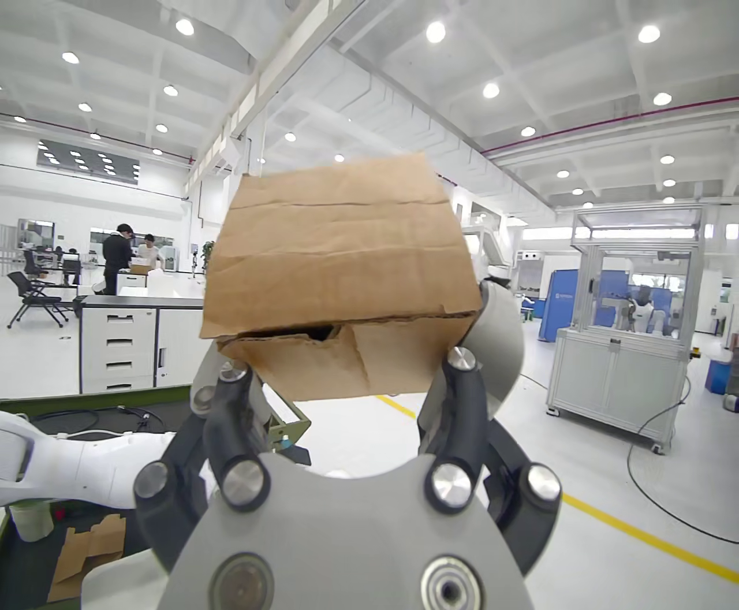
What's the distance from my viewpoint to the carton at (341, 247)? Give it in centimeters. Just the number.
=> 8.7
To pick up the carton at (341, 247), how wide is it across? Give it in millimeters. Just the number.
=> 81
